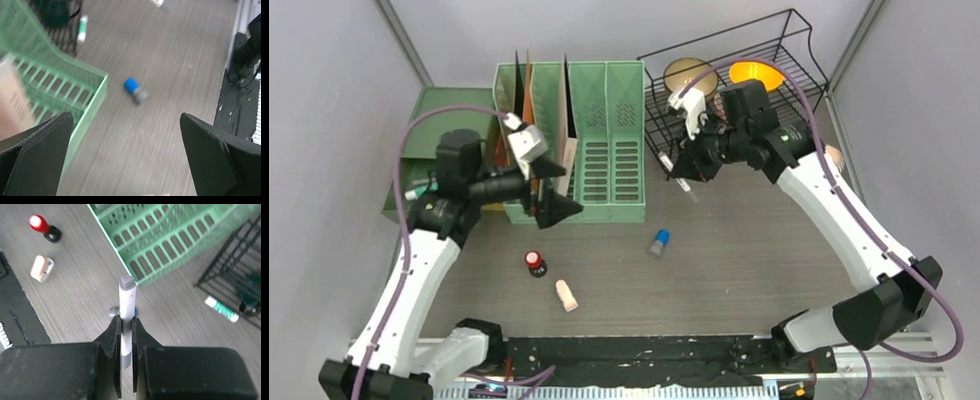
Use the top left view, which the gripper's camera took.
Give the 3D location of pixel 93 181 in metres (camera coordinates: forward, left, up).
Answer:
(0.379, 0.074, -0.167)

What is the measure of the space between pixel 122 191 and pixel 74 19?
0.466 meters

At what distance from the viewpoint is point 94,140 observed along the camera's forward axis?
1.346 ft

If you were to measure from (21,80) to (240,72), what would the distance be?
0.575 metres

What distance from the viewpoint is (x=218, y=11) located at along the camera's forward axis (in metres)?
0.636

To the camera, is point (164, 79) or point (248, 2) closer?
point (164, 79)

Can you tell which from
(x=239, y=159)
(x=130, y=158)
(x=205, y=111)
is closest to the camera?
(x=239, y=159)

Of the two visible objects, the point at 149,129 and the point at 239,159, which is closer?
the point at 239,159

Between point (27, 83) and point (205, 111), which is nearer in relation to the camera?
point (27, 83)

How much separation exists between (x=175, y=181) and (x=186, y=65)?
299mm

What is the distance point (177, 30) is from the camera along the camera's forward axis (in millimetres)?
574

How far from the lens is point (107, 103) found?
1.471 feet

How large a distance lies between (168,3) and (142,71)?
29.0 centimetres

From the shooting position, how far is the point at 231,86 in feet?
1.688

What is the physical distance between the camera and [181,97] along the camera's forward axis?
481 millimetres

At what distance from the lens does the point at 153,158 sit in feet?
1.352

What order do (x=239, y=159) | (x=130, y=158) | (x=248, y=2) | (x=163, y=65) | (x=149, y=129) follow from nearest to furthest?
(x=239, y=159)
(x=130, y=158)
(x=149, y=129)
(x=163, y=65)
(x=248, y=2)

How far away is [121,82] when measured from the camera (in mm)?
477

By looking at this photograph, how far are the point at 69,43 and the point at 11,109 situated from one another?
1.241 feet

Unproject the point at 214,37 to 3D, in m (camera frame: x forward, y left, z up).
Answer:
(0.583, -0.264, 0.189)

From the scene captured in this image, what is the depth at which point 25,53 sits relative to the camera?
1.442 feet

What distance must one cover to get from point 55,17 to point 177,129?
0.415 meters

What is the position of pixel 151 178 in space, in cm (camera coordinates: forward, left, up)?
(39.5, -4.4, -16.7)
